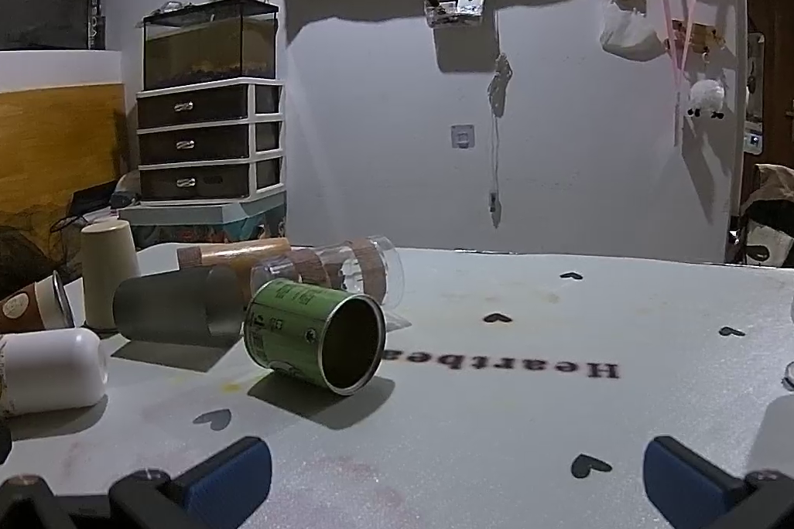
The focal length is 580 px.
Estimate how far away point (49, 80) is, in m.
1.125
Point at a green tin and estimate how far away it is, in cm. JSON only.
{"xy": [318, 336], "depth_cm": 37.7}
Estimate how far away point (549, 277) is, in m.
0.684
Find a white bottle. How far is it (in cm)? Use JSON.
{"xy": [34, 370], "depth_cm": 33.0}
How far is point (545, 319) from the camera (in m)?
0.557
